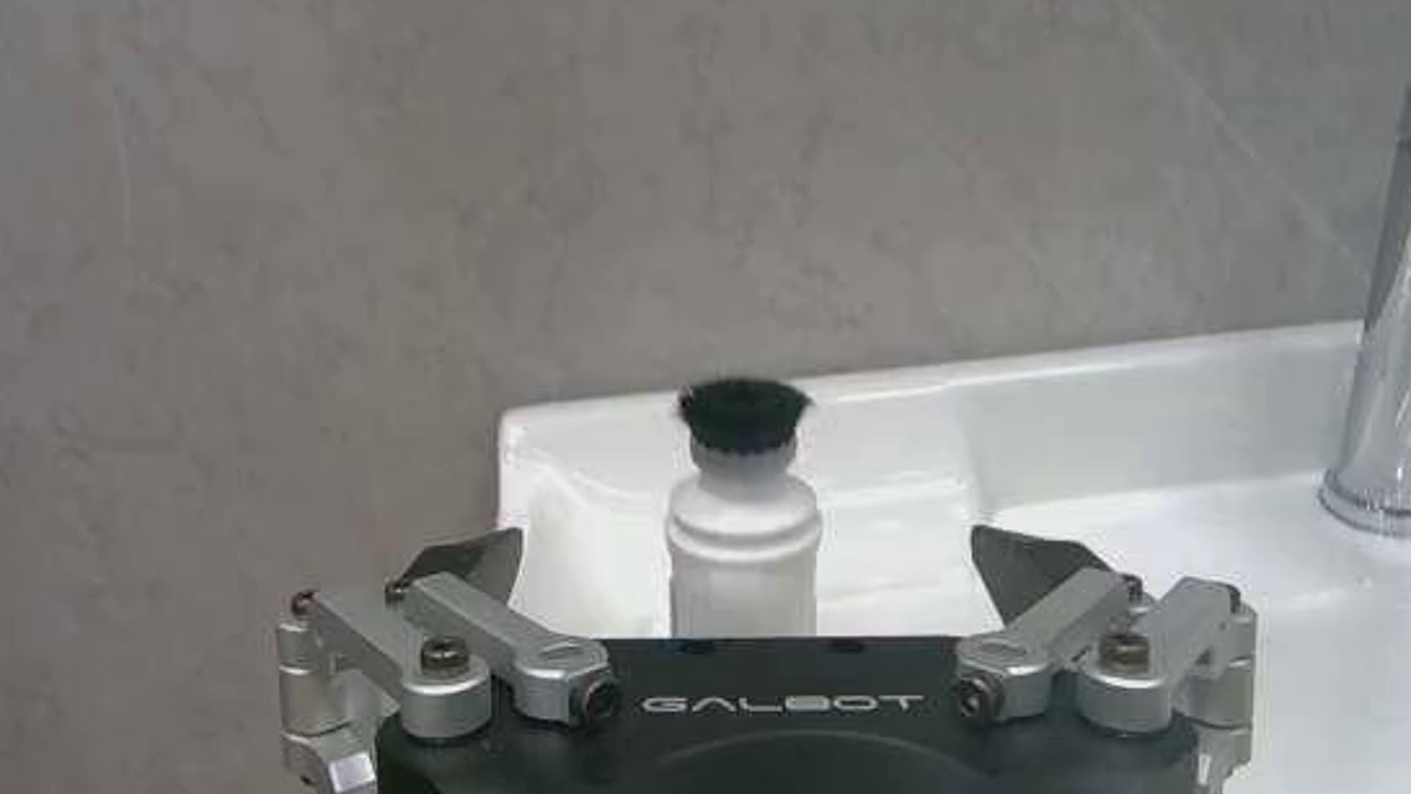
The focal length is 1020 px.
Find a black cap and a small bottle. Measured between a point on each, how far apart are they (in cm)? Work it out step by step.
Black cap: at (735, 417), depth ≈ 24.3 cm
Small bottle: at (748, 523), depth ≈ 24.2 cm
Difference across the image ≈ 2.5 cm
Depth difference = 24.3 − 24.2 = 0.1 cm
Straight-line distance = √(difference across the image² + depth difference²) = √(2.5² + 0.1²) = 2.5 cm
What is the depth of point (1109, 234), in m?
0.477
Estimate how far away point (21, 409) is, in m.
0.464
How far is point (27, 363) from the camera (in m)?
0.458
